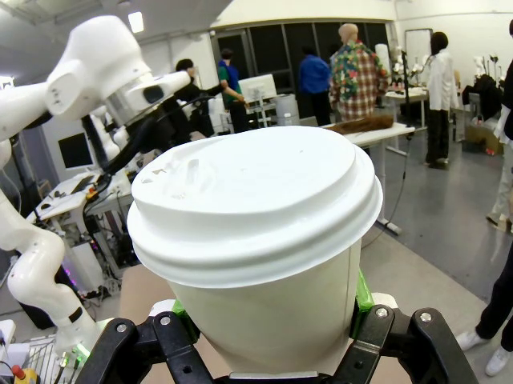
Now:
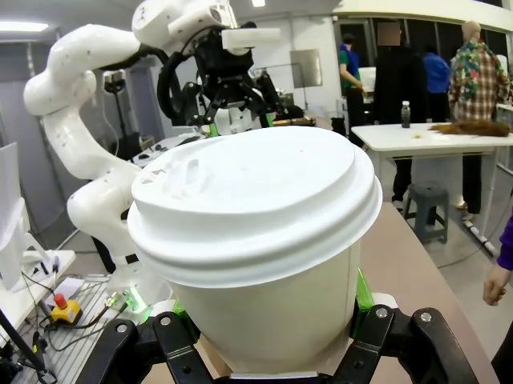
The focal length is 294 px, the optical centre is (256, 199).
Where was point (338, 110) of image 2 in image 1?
[223, 124]
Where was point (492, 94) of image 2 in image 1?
[373, 88]
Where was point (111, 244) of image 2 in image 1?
[51, 308]
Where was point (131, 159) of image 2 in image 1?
[34, 211]
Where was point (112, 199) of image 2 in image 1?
[43, 267]
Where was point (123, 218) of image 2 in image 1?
[54, 282]
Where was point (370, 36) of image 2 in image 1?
[248, 46]
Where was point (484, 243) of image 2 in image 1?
[386, 225]
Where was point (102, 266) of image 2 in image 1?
[31, 325]
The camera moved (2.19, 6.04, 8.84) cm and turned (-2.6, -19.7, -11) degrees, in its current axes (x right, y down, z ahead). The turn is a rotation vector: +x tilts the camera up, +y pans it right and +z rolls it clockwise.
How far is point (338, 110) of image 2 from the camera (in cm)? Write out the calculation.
Same point in image 1: (223, 124)
Lens distortion: too large to triangulate
Estimated depth ≈ 569.4 cm
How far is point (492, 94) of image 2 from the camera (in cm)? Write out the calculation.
Same point in image 1: (373, 88)
Lens distortion: too large to triangulate
Estimated depth ≈ 168.1 cm
